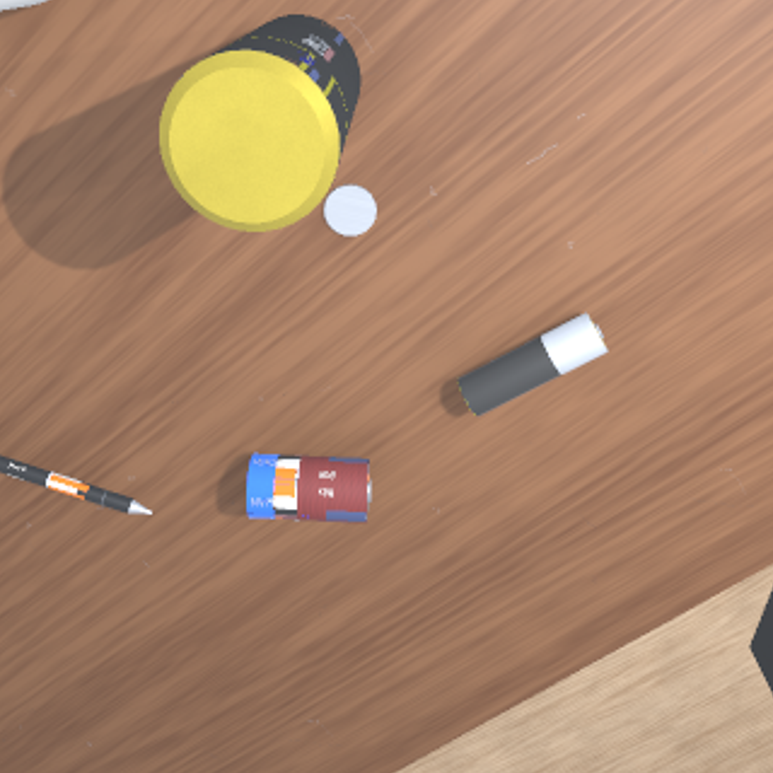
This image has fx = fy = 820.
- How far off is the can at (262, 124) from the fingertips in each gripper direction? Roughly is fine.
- Left 0.02 m, up 0.01 m and forward 0.16 m.
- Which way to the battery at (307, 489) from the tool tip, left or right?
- Left.
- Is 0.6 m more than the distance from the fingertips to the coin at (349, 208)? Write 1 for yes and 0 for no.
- 1
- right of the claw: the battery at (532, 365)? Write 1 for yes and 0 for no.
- 1
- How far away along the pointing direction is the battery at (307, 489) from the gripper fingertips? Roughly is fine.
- Approx. 0.25 m.
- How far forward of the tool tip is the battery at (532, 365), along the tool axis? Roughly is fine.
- Approx. 0.26 m.
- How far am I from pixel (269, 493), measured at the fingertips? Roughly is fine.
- Approx. 0.32 m.
